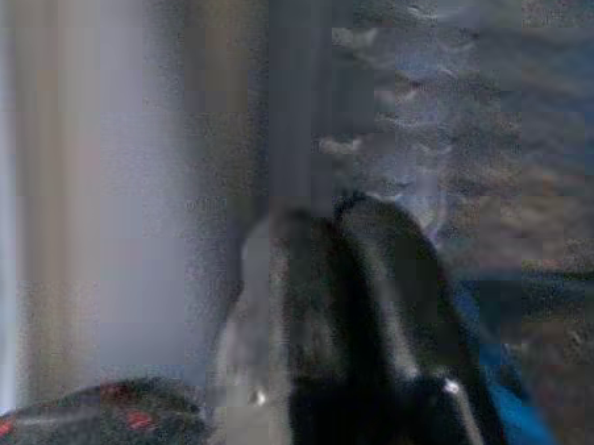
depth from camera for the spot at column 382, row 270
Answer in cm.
6.7 centimetres
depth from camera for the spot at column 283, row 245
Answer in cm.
6.8 centimetres
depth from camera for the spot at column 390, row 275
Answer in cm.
6.6 centimetres
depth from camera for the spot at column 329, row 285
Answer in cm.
6.4 centimetres
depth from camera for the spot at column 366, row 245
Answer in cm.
7.1 centimetres
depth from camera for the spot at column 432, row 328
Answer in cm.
6.1 centimetres
